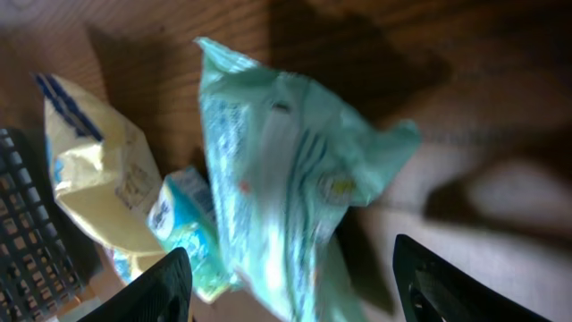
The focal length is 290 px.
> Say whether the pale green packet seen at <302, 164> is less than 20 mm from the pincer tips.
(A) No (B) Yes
A
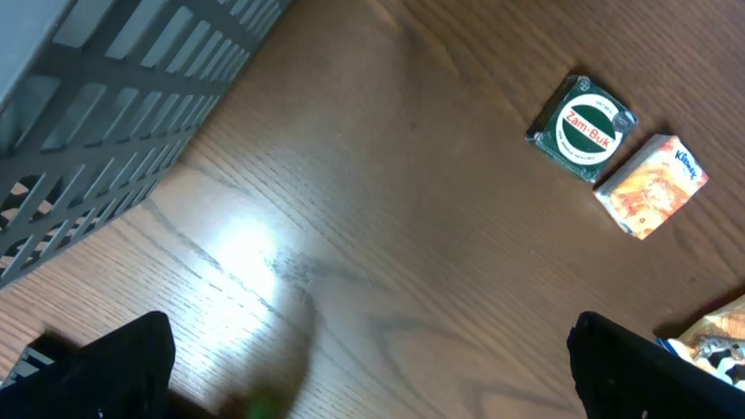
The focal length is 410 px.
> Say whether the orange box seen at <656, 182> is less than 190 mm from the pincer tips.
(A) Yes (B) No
B
